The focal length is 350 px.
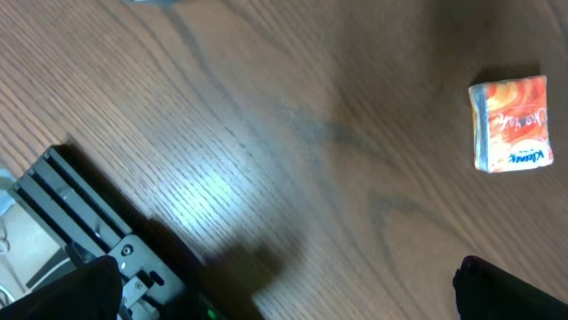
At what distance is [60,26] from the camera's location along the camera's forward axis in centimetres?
31.3

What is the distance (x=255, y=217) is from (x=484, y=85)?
223 millimetres

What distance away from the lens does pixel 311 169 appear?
1.028ft

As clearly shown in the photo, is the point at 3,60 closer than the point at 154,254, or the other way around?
the point at 154,254

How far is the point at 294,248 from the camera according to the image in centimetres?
32.0

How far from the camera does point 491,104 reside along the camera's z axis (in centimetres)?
27.2

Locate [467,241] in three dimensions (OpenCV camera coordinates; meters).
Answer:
(0.166, 0.073, 0.312)

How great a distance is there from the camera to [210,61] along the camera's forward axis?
31.0 cm

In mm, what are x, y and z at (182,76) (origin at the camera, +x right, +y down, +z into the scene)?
(-91, -75, 312)

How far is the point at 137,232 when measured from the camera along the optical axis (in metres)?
0.307

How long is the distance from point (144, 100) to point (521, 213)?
0.354 meters

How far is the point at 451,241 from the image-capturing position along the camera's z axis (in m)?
0.313

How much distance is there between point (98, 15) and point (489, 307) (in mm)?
356

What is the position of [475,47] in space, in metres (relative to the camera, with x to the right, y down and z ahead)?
(0.167, -0.098, 0.299)

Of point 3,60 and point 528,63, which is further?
point 3,60

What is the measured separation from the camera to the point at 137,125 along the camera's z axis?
0.317 meters

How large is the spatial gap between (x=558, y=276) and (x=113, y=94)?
43.7 centimetres

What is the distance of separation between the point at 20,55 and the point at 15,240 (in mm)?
175

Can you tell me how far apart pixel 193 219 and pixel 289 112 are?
0.132 metres

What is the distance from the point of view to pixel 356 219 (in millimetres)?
315

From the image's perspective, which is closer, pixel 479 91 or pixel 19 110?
pixel 479 91
